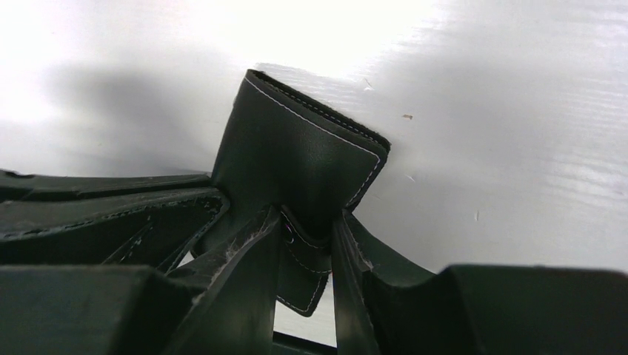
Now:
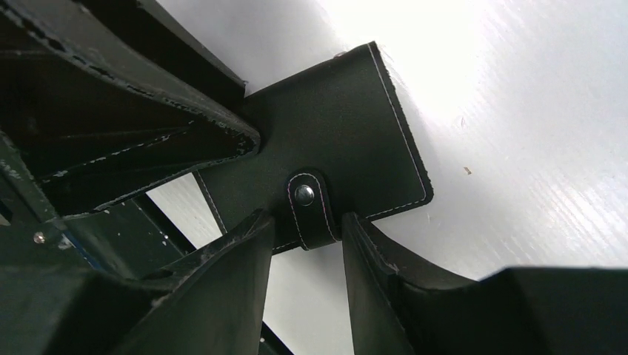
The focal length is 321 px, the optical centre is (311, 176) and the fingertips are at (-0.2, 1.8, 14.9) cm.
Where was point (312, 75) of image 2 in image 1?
[230, 133]
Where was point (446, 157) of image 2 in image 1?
[380, 116]
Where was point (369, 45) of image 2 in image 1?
[246, 77]
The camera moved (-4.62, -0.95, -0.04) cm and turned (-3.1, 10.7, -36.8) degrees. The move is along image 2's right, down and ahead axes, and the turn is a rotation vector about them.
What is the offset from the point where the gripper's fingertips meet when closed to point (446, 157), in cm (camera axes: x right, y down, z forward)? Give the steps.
Match in image 1: (380, 116)
Lens distortion: small
With the camera's turn undone = (380, 116) rotated by (3.1, -10.7, 36.8) degrees = (350, 135)
Disparity in x = 350 − 446 = -96 px
Pixels from centre = 350 − 311 = 39 px
Depth = (focal length × move right − pixels from centre × move ahead) ÷ disparity = (321 × (-4.62) − 39 × (-0.04)) ÷ (-96) = (-1483.02 − (-1.56)) ÷ (-96) = -1481.46 ÷ (-96) = 15.4 cm
Right of the camera = (x − centre x) × depth ÷ focal length = (446 − 311) × 15.4 ÷ 321 = 6.5 cm
Down from the camera = (y − centre y) × depth ÷ focal length = (157 − 176) × 15.4 ÷ 321 = -0.9 cm
Offset = (right, down, depth) − fingertips = (6.5, -0.9, 15.4) − (-0.2, 1.8, 14.9) = (6.7, -2.7, 0.5) cm
Is that point where the fingertips would close? no
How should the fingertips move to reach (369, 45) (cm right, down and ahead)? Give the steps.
Match in image 1: (246, 77)
Lens distortion: small
With the camera's turn undone = (246, 77) rotated by (3.1, -10.7, 36.8) degrees = (267, 15)
Disparity in x = 267 − 369 = -102 px
Pixels from centre = 267 − 311 = -44 px
Depth = (focal length × move right − pixels from centre × move ahead) ÷ disparity = (321 × (-4.62) − (-44) × (-0.04)) ÷ (-102) = (-1483.02 − 1.76) ÷ (-102) = -1484.78 ÷ (-102) = 14.6 cm
Right of the camera = (x − centre x) × depth ÷ focal length = (369 − 311) × 14.6 ÷ 321 = 2.6 cm
Down from the camera = (y − centre y) × depth ÷ focal length = (45 − 176) × 14.6 ÷ 321 = -6.0 cm
Offset = (right, down, depth) − fingertips = (2.6, -6.0, 14.6) − (-0.2, 1.8, 14.9) = (2.8, -7.8, -0.3) cm
Is that point where the fingertips would close? no
